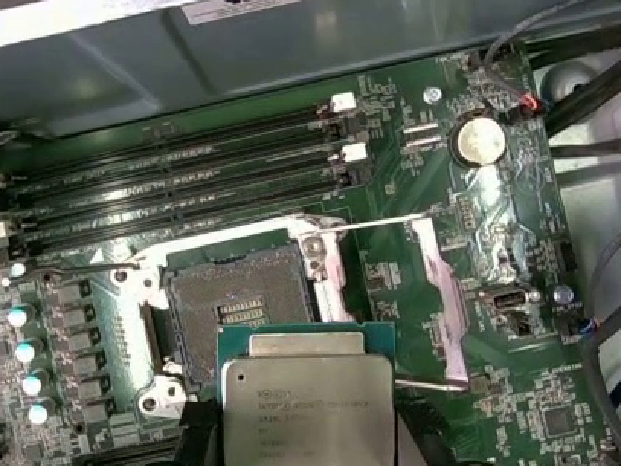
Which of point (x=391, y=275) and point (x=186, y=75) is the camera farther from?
point (x=391, y=275)

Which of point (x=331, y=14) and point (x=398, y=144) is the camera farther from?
point (x=398, y=144)

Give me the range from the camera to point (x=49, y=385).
around 257 mm

